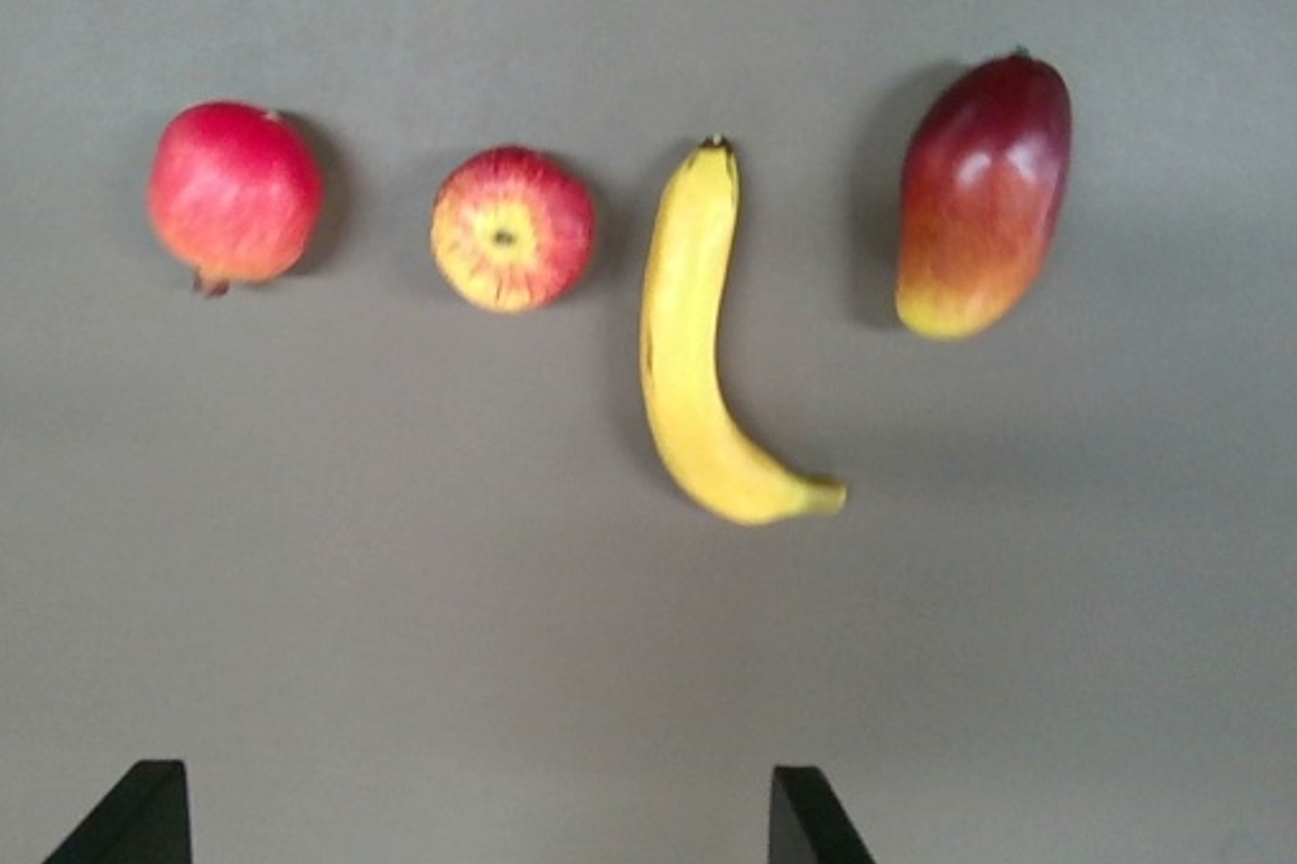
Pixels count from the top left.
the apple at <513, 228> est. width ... 6.9 centimeters
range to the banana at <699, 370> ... 46.1 centimeters
